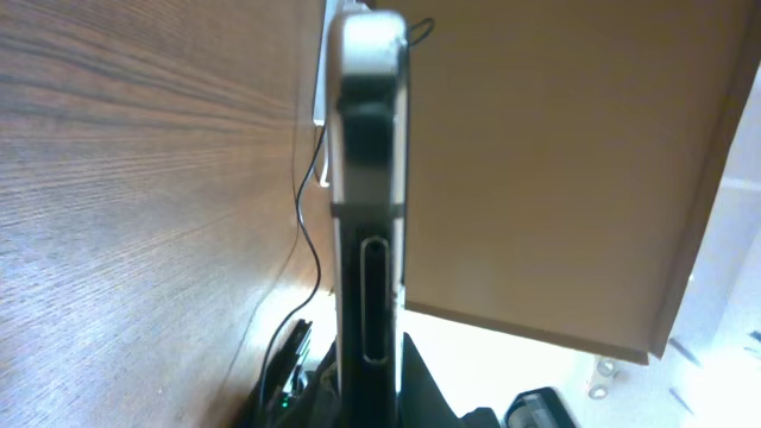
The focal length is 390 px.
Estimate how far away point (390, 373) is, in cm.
6.4
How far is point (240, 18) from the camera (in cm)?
28.0
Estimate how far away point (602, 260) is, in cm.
91.2
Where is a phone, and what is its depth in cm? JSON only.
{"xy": [369, 54], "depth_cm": 5.4}
